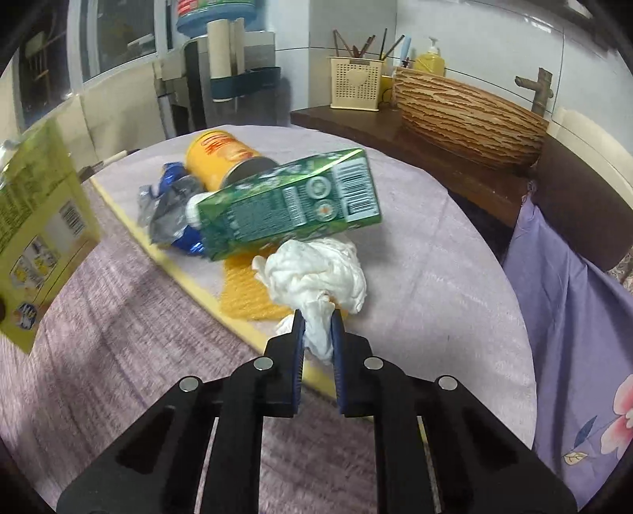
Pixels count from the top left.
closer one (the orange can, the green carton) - the green carton
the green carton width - 4.1 centimeters
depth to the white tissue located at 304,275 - 12.6 centimeters
